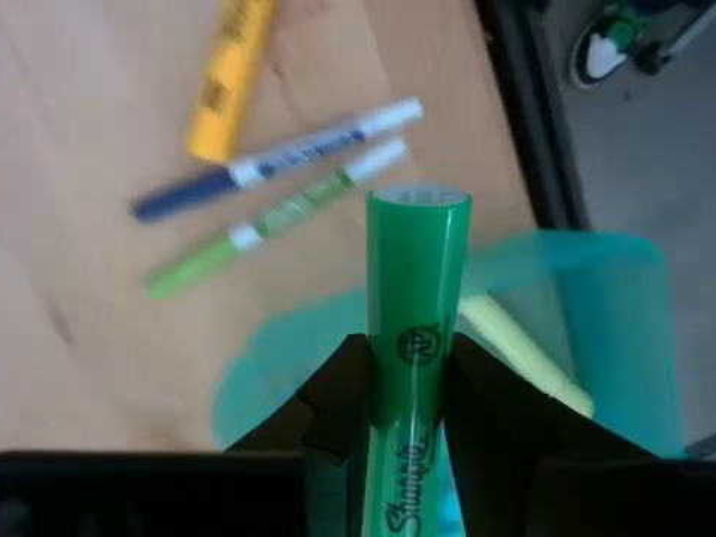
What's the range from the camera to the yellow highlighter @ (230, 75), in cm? Around 19.6 centimetres.
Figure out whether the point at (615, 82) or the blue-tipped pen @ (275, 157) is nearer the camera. Pretty sure it's the blue-tipped pen @ (275, 157).
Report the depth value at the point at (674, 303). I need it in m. Roughly 1.297 metres.
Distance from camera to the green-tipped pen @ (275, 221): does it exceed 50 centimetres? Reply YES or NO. NO
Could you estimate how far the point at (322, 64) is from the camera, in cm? The point at (322, 64) sits about 21.7 centimetres away.
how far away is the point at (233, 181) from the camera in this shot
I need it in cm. The camera is 21.3 centimetres from the point at (233, 181).
